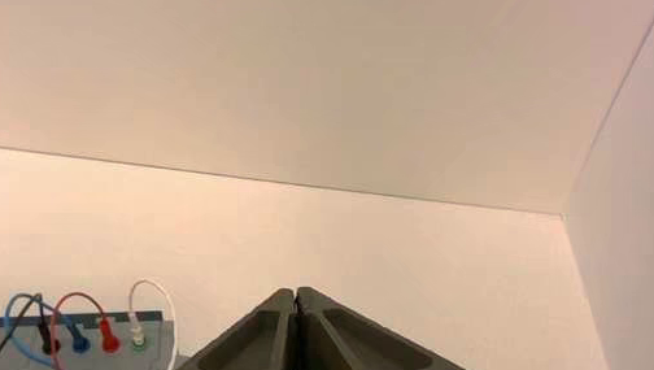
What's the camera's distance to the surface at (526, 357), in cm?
It's about 53.5 centimeters away.
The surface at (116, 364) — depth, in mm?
I'd say 398 millimeters.
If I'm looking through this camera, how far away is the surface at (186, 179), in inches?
27.0 inches from the camera.
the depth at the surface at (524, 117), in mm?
628 millimeters from the camera.
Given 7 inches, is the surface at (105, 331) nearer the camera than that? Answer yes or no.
no
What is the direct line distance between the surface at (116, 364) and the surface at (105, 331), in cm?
I get 2.8 centimeters.
